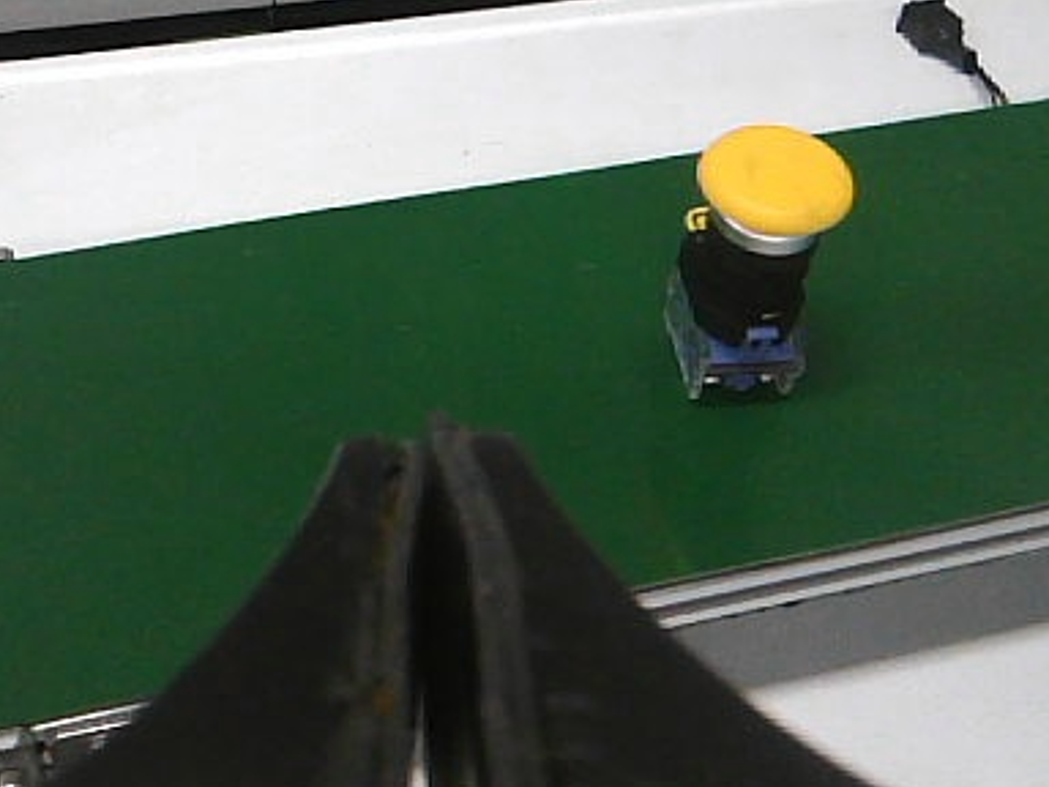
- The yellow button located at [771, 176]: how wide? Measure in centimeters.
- 3.6 centimeters, roughly.
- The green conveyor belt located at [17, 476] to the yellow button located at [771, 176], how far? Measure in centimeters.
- The distance is about 20.9 centimeters.
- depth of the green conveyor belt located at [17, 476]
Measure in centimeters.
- Depth: 35.5 centimeters.
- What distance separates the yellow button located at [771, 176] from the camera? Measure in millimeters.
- Approximately 324 millimeters.
